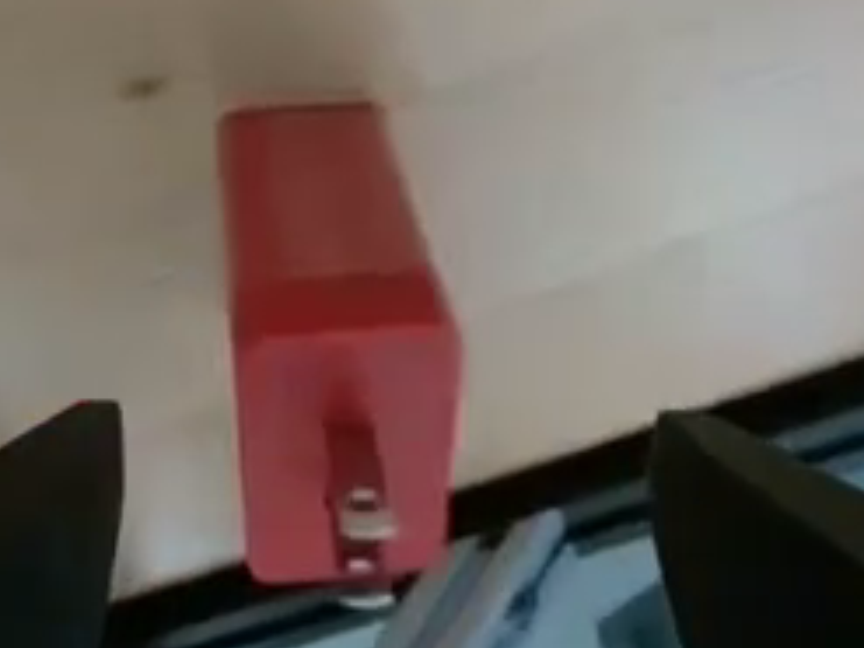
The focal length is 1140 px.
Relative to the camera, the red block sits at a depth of 13.4 cm.
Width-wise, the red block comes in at 2.6 cm.
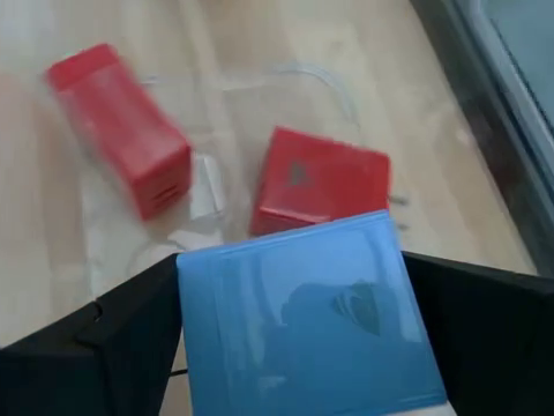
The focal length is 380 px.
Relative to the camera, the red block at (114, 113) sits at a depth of 13.4 cm.
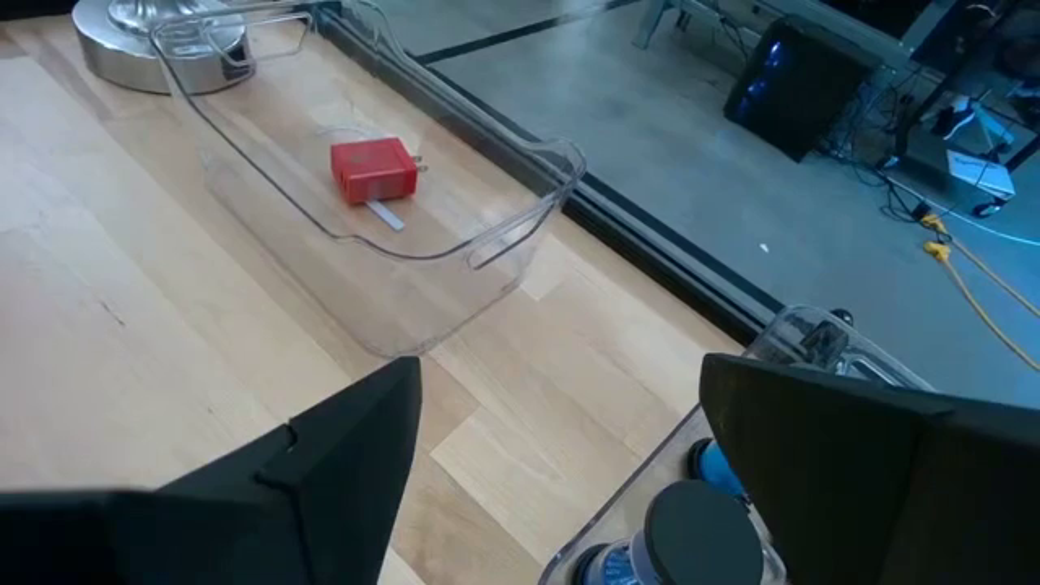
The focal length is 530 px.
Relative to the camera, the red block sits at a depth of 41.2 cm.
